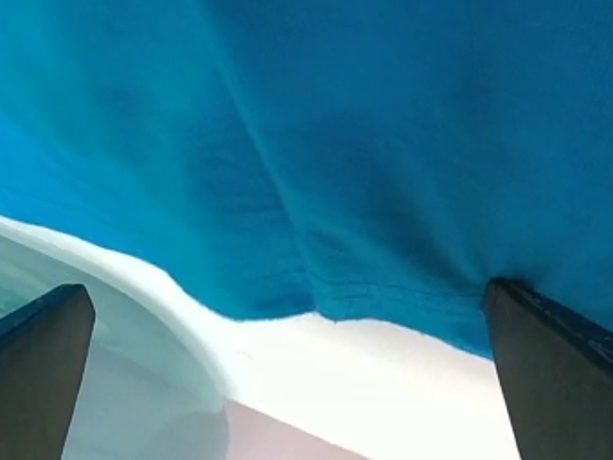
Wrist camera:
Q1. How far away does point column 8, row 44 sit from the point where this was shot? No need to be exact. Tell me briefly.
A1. In this image, the depth of point column 8, row 44 is roughly 6 inches.

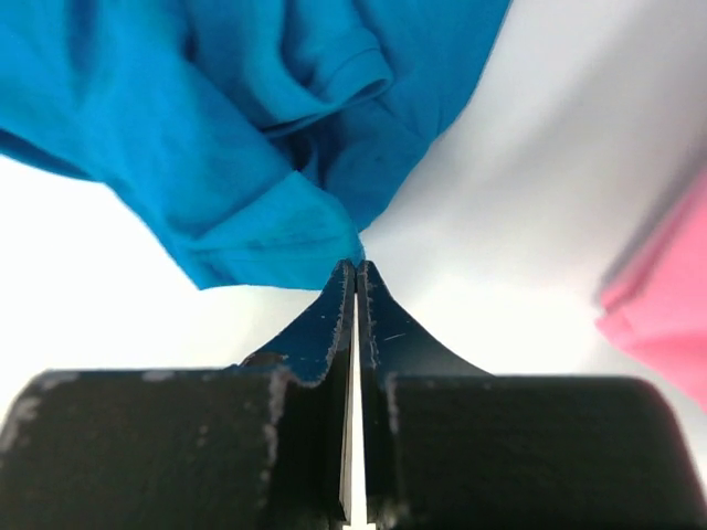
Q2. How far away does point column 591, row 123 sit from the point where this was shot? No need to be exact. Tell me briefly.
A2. In this image, the depth of point column 591, row 123 is roughly 7 inches.

